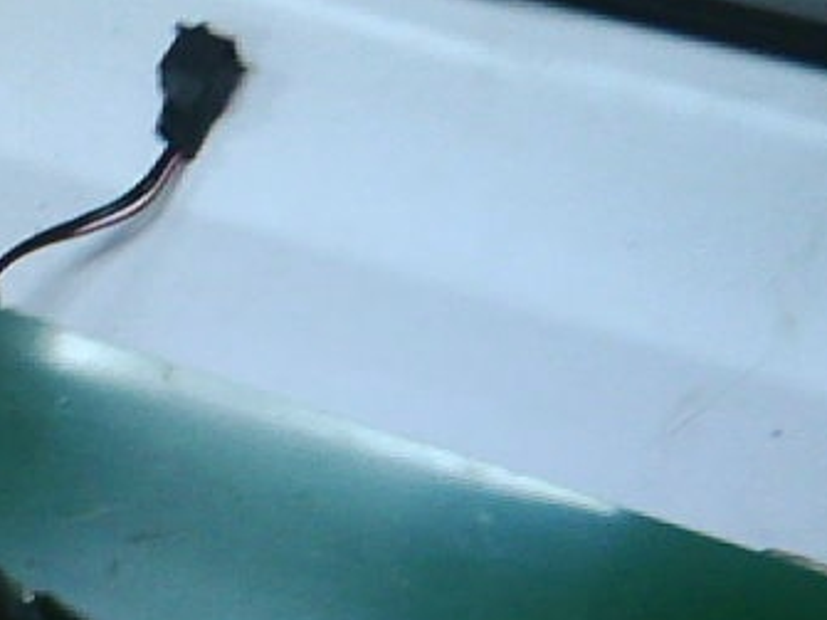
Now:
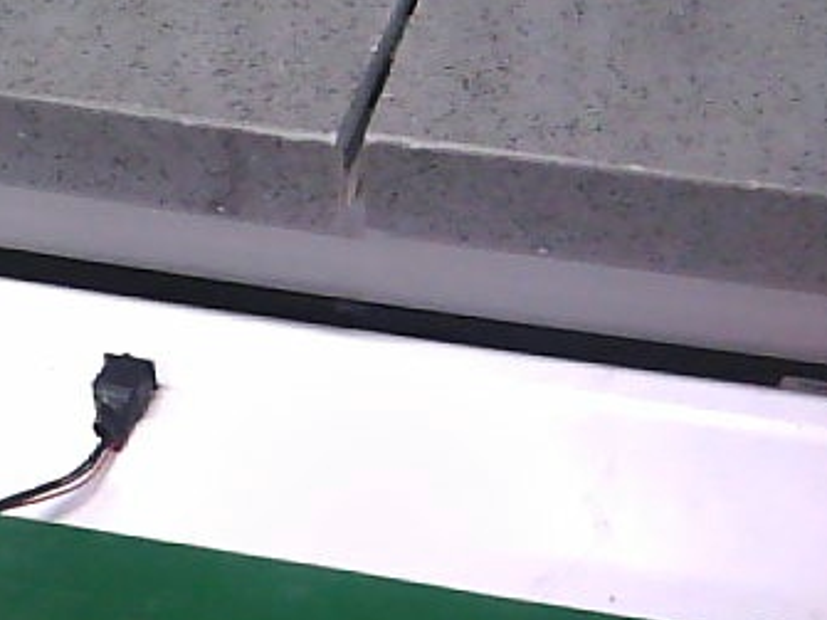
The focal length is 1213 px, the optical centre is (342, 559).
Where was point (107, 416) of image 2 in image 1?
[172, 117]
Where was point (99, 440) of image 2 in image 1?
[165, 146]
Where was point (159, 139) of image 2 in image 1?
out of view
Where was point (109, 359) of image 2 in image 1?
[181, 33]
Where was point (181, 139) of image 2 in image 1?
out of view
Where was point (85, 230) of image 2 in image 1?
out of view
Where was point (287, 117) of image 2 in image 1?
out of view
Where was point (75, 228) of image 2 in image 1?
out of view
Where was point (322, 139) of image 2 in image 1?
out of view
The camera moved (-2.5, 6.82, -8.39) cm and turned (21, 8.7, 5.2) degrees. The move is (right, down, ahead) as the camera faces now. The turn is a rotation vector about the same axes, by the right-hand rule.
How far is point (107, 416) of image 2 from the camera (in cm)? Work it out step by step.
Match in image 1: (172, 117)
Lens distortion: small
Corrected for the turn = (172, 117) rotated by (-21, -8.7, -5.2) degrees = (-26, 598)
Disparity in y = 598 - 416 = 182 px
Pixels from centre = 598 - 559 = 39 px
Depth = (focal length * move down - pixels from centre * move ahead) / disparity = (1213 * 6.82 - 39 * (-8.39)) / 182 = (8272.66 - (-327.21)) / 182 = 8599.87 / 182 = 47.3 cm
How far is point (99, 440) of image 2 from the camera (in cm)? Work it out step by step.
Match in image 1: (165, 146)
Lens distortion: small
Corrected for the turn = (165, 146) rotated by (-21, -8.7, -5.2) degrees = (-33, 625)
Disparity in y = 625 - 440 = 185 px
Pixels from centre = 625 - 559 = 66 px
Depth = (focal length * move down - pixels from centre * move ahead) / disparity = (1213 * 6.82 - 66 * (-8.39)) / 185 = (8272.66 - (-553.74)) / 185 = 8826.4 / 185 = 47.7 cm
